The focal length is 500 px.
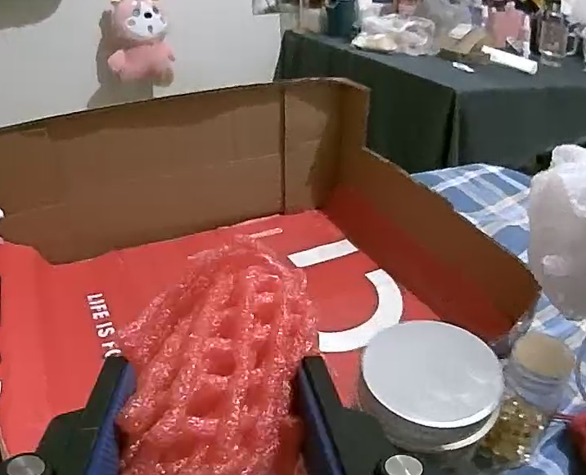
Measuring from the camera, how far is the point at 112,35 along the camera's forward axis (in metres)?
1.118

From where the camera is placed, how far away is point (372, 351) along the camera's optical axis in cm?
18.7

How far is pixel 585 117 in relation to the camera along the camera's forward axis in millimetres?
1168

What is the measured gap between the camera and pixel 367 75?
43.07 inches

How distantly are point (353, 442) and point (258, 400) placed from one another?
2.4cm

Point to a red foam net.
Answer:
(216, 375)

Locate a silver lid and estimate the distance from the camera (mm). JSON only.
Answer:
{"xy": [433, 387], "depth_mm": 171}

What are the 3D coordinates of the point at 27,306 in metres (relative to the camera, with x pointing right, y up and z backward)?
(-0.192, -0.051, -0.330)

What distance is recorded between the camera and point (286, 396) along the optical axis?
0.346 ft

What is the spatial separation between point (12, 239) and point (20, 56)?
89.5 cm

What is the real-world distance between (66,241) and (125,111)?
0.126 m

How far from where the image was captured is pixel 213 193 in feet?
1.508

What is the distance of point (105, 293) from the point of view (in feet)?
1.268

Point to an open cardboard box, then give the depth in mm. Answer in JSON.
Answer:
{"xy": [167, 154], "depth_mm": 419}

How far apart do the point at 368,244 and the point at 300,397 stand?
0.371 metres

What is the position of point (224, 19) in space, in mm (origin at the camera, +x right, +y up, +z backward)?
(-169, 590, -1266)

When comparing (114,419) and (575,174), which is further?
(575,174)

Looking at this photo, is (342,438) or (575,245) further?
(575,245)

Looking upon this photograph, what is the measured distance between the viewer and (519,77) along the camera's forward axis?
3.458ft
